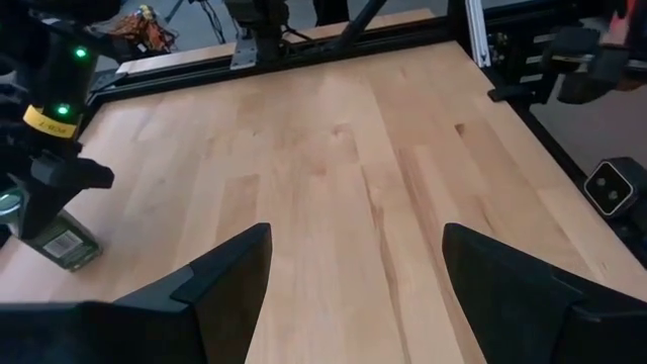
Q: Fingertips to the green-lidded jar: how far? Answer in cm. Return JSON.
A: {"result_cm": 40.6}
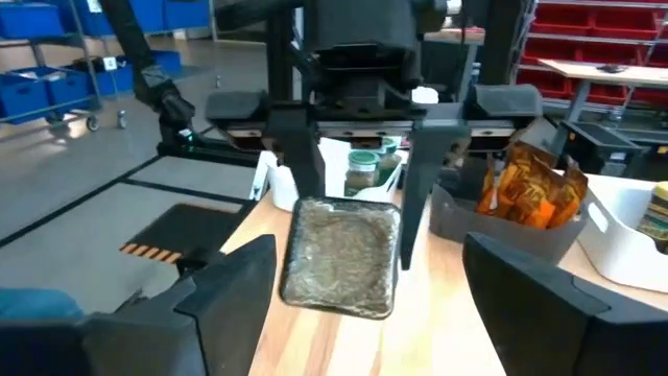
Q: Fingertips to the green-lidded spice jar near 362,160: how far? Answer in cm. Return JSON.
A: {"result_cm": 37.3}
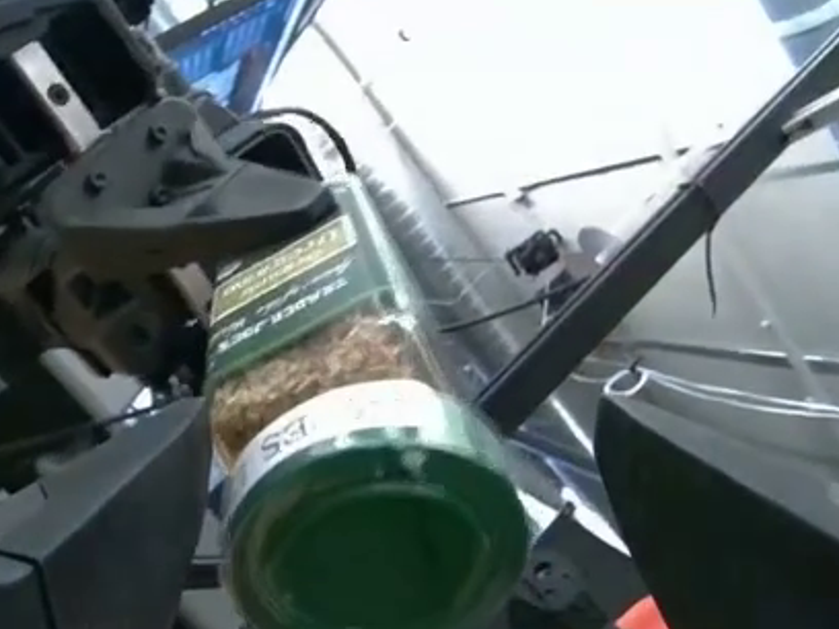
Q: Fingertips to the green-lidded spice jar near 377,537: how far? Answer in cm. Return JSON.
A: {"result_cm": 2.1}
